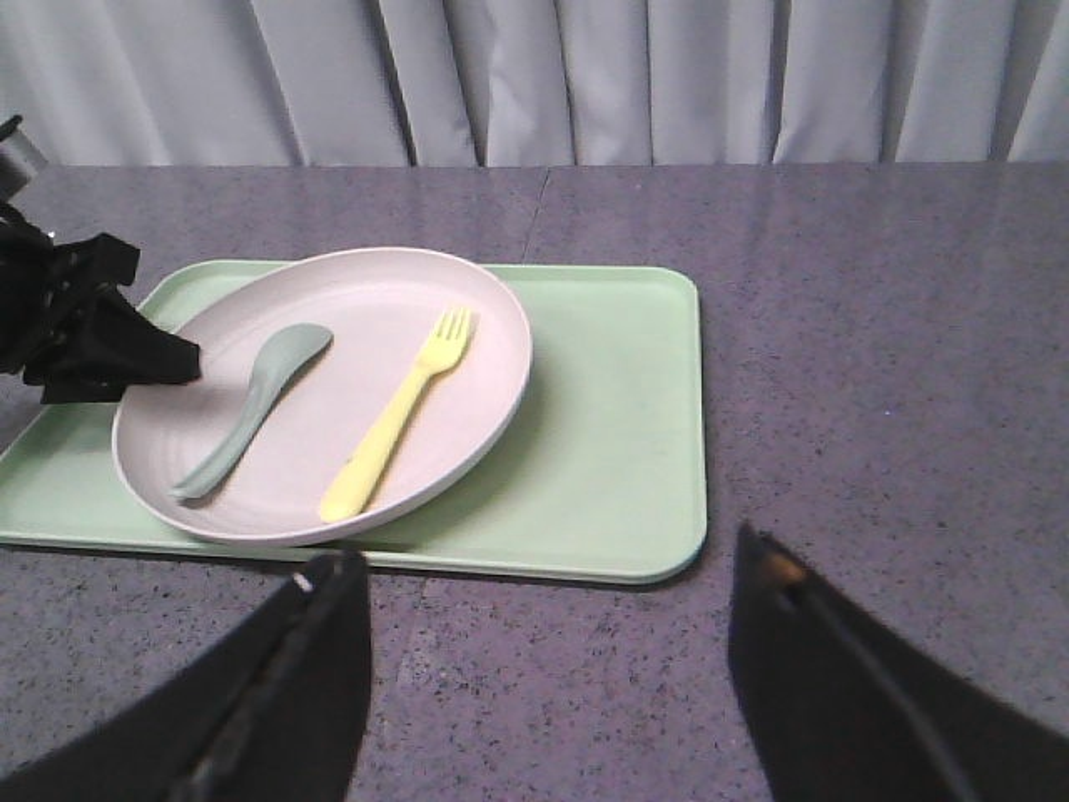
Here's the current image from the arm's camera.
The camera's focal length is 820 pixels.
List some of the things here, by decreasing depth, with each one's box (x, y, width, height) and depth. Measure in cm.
gray-green spoon: [170, 324, 162, 177]; 50.5 cm
light green tray: [0, 261, 707, 322]; 41.8 cm
yellow fork: [319, 307, 152, 216]; 41.6 cm

